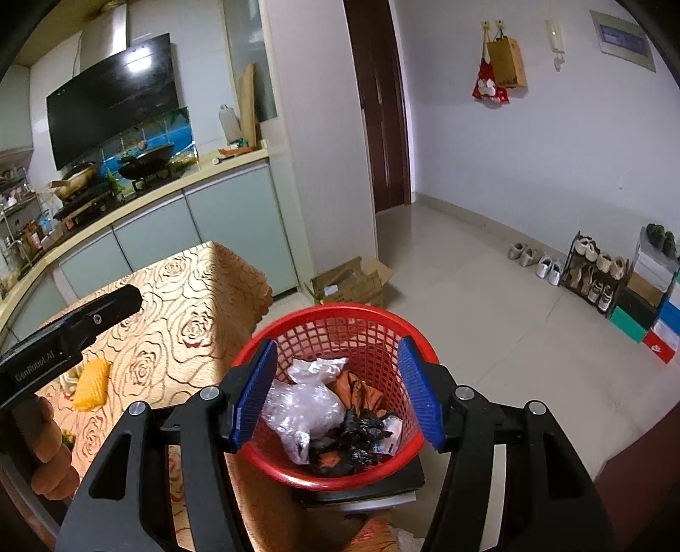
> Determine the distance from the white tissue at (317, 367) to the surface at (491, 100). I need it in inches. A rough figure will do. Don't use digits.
seventy-three inches
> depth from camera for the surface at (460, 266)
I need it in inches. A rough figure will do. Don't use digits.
fifty-six inches
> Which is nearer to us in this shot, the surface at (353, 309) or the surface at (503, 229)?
the surface at (353, 309)
